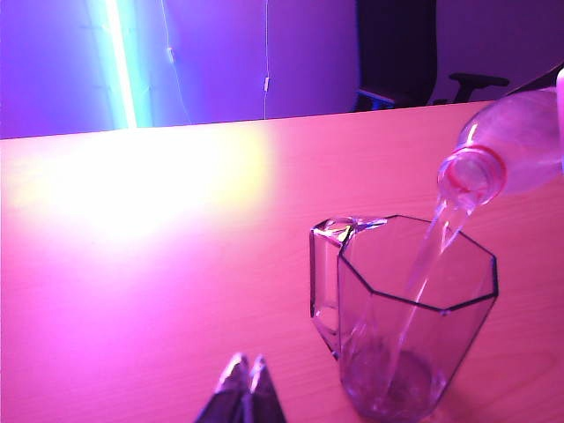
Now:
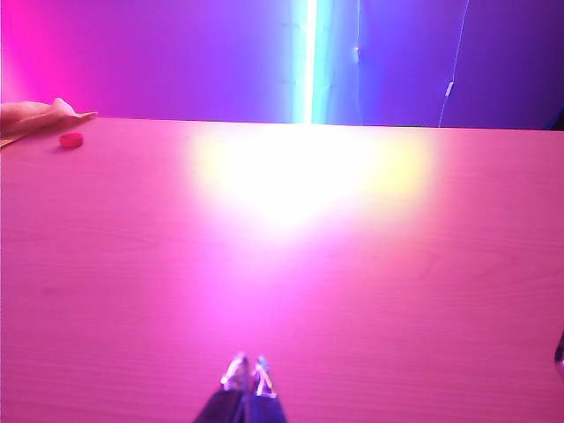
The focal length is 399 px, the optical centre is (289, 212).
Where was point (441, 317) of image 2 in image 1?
[227, 300]
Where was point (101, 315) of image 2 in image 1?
out of view
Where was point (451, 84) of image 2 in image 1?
[267, 79]
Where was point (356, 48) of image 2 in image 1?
[169, 48]
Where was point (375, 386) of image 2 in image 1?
[156, 385]
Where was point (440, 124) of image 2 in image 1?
[265, 116]
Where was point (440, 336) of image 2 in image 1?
[224, 318]
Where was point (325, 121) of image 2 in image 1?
[152, 124]
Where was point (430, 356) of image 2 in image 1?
[213, 339]
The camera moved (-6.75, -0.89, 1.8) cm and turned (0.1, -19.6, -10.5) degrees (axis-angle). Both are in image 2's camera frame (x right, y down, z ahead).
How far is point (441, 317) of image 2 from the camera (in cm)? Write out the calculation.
Same point in image 1: (227, 300)
Lens distortion: small
With the camera's turn undone = (227, 300) rotated by (-0.1, 19.6, 10.5) degrees = (349, 300)
Shift in x = 349 − 441 = -92 px
Pixels from centre = 349 − 289 = 60 px
Depth = (focal length × move right − pixels from centre × move ahead) / shift = (399 × (-6.75) − 60 × 1.8) / (-92) = (-2693.25 − 108) / (-92) = -2801.25 / (-92) = 30.4 cm
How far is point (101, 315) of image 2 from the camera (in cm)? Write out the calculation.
Same point in image 1: out of view, so can't triangulate
Depth ≈ 30.9 cm
